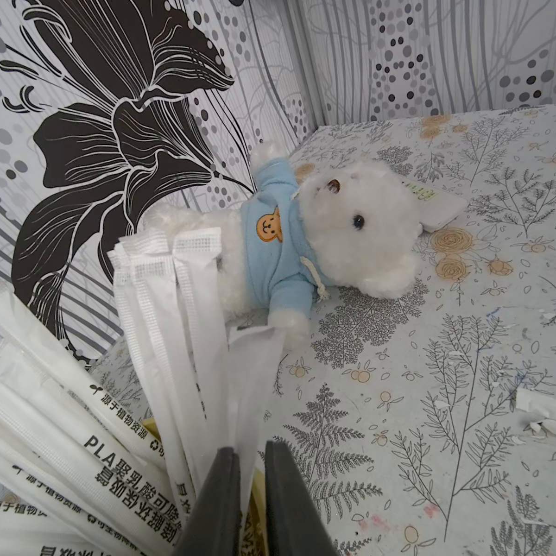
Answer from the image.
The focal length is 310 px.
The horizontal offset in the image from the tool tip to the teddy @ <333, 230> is 8 cm right.
